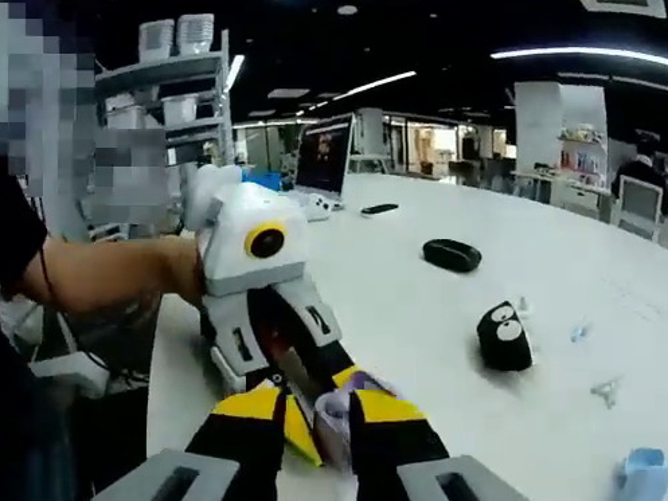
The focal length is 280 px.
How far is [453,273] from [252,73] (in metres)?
5.11

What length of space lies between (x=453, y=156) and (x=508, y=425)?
5994mm

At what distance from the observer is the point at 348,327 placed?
0.872 feet

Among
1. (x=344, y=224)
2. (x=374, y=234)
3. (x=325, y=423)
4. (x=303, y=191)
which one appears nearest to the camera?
(x=325, y=423)

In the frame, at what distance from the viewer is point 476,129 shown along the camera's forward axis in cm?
499.3

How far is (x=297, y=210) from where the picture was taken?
180 millimetres

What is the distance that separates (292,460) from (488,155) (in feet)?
20.38

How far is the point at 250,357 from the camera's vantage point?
0.16 metres

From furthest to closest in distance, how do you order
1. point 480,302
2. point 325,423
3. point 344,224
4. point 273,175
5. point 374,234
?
point 273,175 → point 344,224 → point 374,234 → point 480,302 → point 325,423

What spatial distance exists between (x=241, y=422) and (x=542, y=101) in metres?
5.57

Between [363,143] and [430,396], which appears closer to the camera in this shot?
[430,396]

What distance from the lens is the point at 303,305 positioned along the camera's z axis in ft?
0.65

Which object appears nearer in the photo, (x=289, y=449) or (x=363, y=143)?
(x=289, y=449)

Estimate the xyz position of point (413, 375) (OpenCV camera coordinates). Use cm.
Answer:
(6.2, 9.6, 19.9)

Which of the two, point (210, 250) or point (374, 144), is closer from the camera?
point (210, 250)

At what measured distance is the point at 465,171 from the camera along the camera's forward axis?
16.452ft

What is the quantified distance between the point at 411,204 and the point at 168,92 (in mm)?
3732

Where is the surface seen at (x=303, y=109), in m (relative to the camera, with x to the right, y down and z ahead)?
(-0.646, -3.085, 5.627)

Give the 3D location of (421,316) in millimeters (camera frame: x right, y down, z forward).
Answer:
(89, 66, 274)

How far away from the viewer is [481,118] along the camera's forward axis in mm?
4883

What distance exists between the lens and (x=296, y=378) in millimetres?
203

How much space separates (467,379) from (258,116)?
6353 mm

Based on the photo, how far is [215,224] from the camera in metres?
0.16
